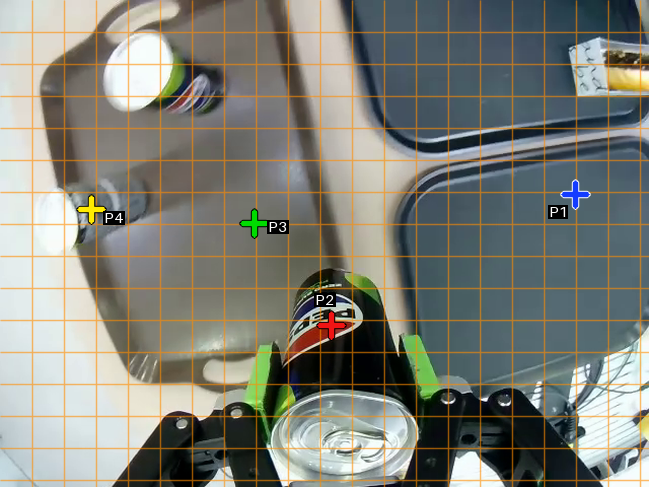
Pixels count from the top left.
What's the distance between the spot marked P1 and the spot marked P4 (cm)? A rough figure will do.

45 cm.

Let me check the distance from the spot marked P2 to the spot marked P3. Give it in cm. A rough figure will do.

21 cm.

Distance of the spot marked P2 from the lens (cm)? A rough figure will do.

16 cm.

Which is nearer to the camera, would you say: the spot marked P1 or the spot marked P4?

The spot marked P4.

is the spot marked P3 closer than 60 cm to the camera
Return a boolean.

True

